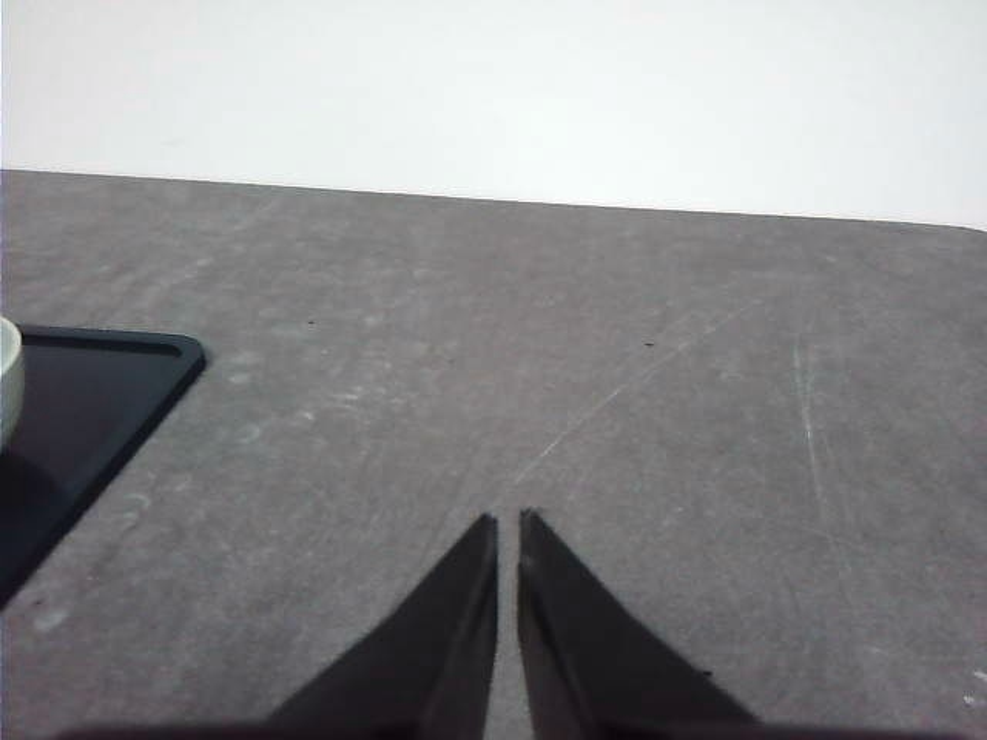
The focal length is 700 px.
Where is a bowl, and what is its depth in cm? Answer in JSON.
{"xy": [6, 386], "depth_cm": 28.7}
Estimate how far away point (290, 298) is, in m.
0.49
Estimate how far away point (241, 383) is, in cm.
39.8
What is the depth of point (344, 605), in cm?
26.8
